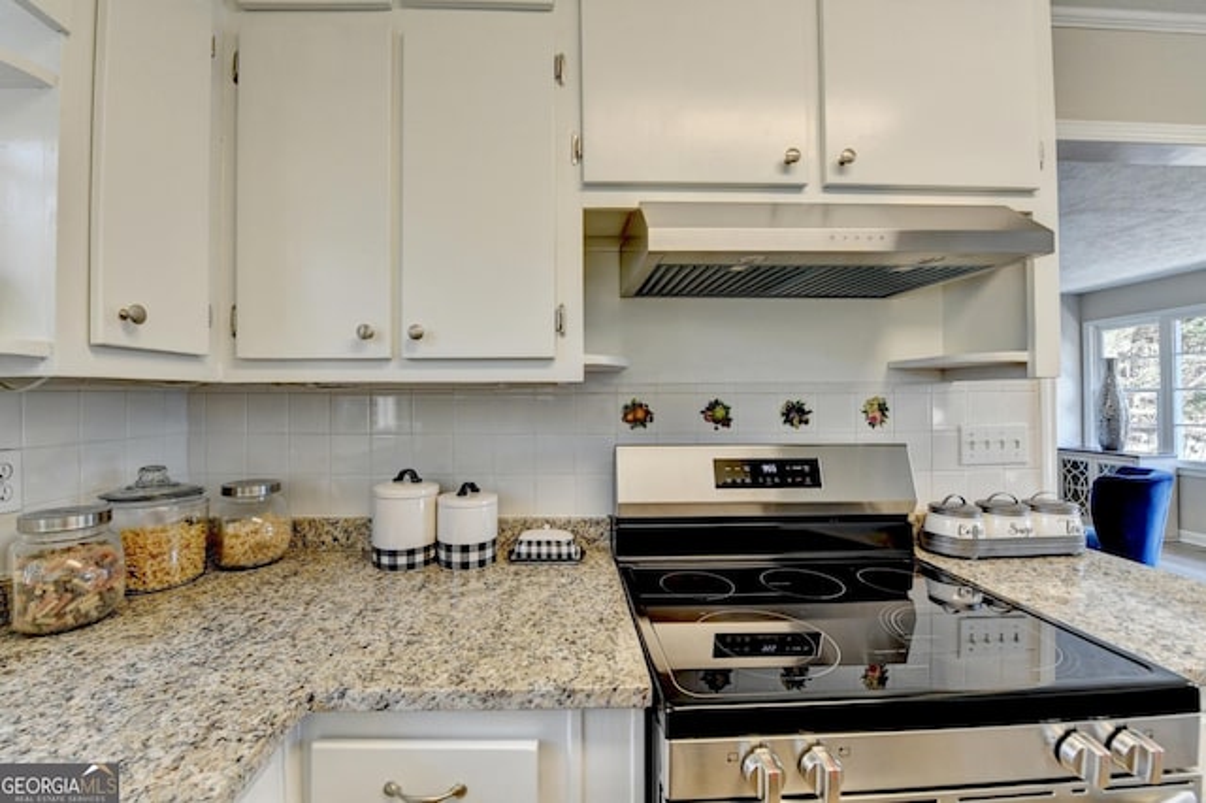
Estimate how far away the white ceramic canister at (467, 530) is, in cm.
128.5
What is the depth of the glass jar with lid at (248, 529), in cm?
128.7
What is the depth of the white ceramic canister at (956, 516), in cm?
140.4
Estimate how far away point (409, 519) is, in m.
1.275
